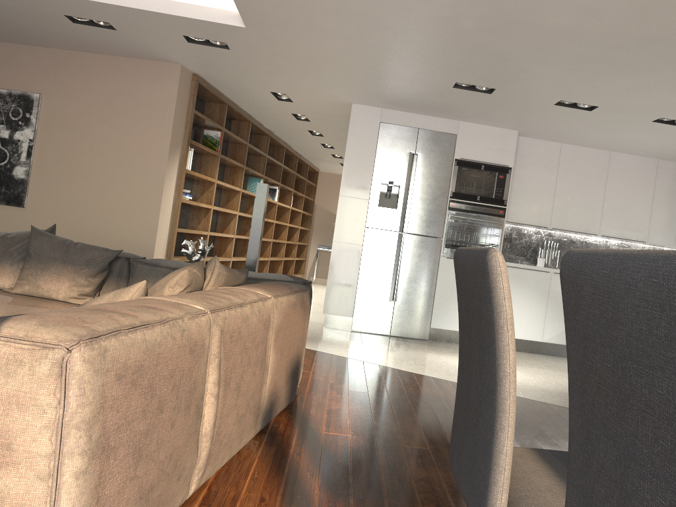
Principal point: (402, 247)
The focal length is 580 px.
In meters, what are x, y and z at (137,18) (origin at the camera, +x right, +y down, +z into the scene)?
(-2.11, -1.84, 4.64)

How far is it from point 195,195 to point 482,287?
652cm

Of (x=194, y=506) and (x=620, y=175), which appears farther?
(x=620, y=175)

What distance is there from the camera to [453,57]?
452 centimetres

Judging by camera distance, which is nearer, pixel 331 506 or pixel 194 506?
pixel 194 506

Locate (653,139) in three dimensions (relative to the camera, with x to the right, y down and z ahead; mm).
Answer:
(2674, -1147, 6159)

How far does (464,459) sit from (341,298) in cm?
524

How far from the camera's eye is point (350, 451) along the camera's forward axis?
2.65m

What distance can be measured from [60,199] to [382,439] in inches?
185

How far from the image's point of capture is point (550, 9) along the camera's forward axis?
3.48m

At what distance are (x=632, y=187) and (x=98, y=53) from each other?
608 centimetres

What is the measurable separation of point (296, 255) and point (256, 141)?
4083 millimetres

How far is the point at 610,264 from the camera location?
1.90 ft

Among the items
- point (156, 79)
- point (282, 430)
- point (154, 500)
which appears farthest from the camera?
point (156, 79)

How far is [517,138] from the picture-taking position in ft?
21.7

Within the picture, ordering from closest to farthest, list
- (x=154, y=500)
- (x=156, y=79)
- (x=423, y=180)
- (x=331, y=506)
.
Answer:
(x=154, y=500), (x=331, y=506), (x=156, y=79), (x=423, y=180)

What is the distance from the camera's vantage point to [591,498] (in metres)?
0.64

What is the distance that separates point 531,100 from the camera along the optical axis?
5.36 metres

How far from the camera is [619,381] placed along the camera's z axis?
568 mm

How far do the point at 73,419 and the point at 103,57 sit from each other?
18.6ft

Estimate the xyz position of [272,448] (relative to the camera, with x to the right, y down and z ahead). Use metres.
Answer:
(-0.57, 0.88, 2.56)

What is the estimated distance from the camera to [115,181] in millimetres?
5833

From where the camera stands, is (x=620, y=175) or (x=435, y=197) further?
(x=620, y=175)
